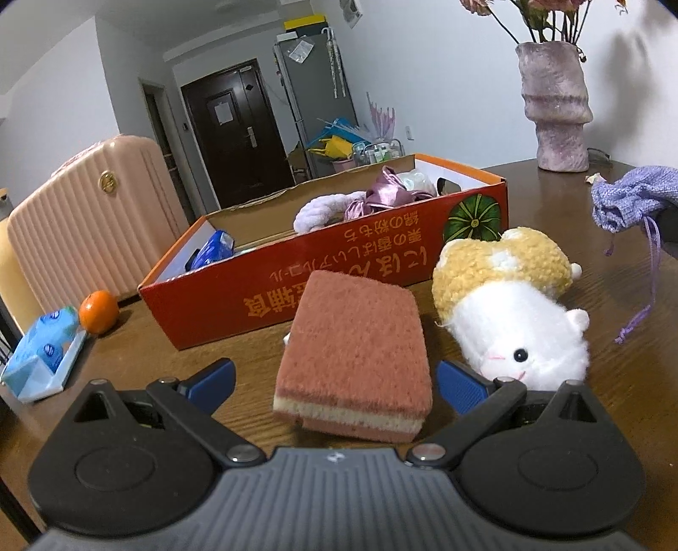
the red cardboard box at (270, 293) z-depth	24.8 cm
the sponge at (356, 360) distance from the point at (319, 129)	293.2 cm
the point at (312, 118) distance from lens	263.1 cm
distance from camera to the point at (211, 156)	412.5 cm
the plush toy at (515, 304) depth	13.7 cm
